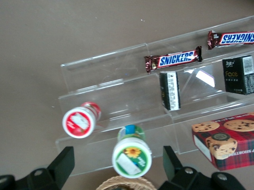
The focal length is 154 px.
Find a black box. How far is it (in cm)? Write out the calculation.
Pixel: (238, 74)
Opposite edges: (237, 57), (241, 94)
Size in the image = √((241 − 237)² + (94 − 57)²) = 37 px
True size ≈ 7.2 cm
Distance from the camera = focal length × true size / size in the image = 154 × 7.2 / 37 = 30.0 cm
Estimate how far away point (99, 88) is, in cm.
43.3
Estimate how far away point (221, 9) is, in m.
0.405
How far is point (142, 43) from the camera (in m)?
0.417
